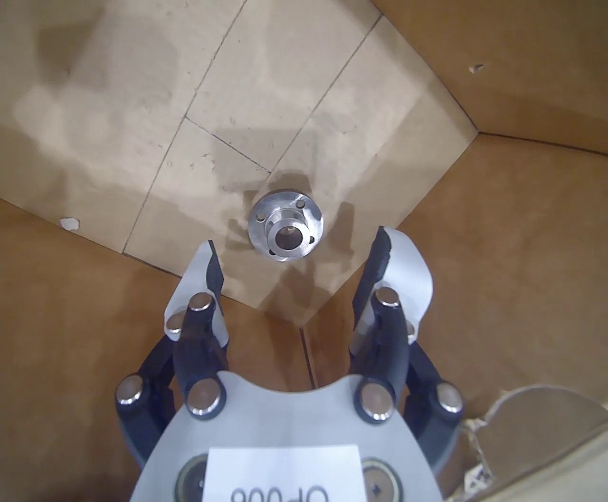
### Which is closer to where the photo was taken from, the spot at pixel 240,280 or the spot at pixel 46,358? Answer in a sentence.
The spot at pixel 46,358 is in front.

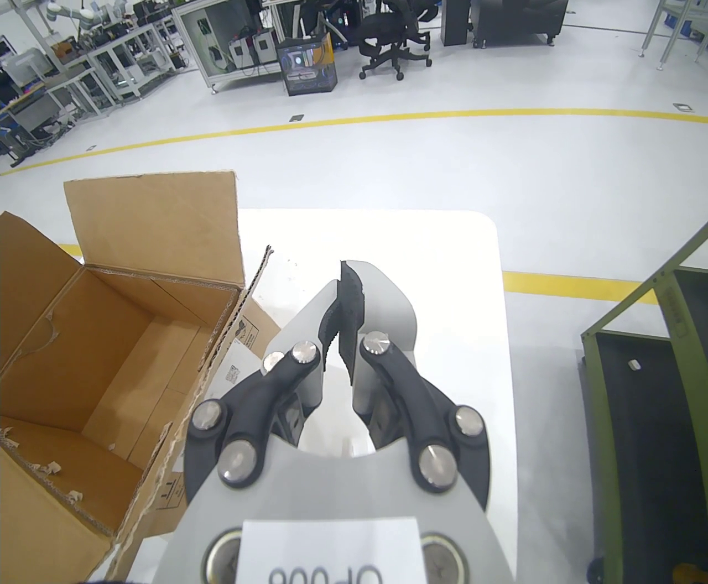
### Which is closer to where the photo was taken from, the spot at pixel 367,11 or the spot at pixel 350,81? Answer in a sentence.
The spot at pixel 350,81 is in front.

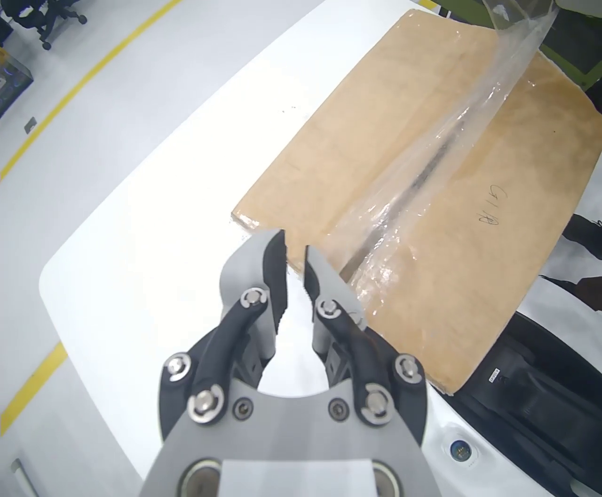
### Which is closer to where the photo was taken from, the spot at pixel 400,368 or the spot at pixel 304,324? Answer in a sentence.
The spot at pixel 400,368 is in front.

